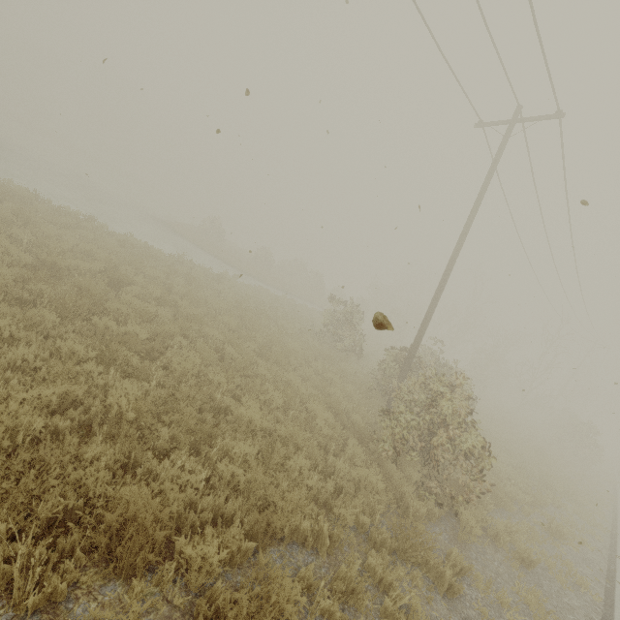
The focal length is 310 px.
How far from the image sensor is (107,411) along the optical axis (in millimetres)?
4805

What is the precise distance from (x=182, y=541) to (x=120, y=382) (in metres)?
3.09

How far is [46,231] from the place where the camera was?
32.1 feet

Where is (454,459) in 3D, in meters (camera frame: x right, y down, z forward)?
(3.66, 3.78, 7.83)

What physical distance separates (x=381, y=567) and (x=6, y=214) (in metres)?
12.7

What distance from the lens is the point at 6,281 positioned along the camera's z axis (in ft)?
20.5

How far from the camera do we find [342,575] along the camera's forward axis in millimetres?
4066

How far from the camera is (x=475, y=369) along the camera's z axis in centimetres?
3003

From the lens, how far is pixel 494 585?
5.82 m

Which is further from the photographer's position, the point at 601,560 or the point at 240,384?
the point at 601,560

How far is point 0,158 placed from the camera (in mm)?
18609

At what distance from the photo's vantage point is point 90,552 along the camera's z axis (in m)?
3.23

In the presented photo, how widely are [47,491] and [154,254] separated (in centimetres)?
1262

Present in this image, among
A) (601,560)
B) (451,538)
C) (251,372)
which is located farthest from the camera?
(601,560)

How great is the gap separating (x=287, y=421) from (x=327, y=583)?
313 cm

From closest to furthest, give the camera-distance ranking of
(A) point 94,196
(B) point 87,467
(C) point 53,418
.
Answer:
(B) point 87,467 < (C) point 53,418 < (A) point 94,196

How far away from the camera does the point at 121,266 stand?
10.9 metres

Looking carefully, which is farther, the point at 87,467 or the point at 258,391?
the point at 258,391

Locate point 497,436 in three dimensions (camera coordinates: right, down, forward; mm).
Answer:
(9930, 6697, 16422)

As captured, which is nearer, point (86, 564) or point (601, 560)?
point (86, 564)
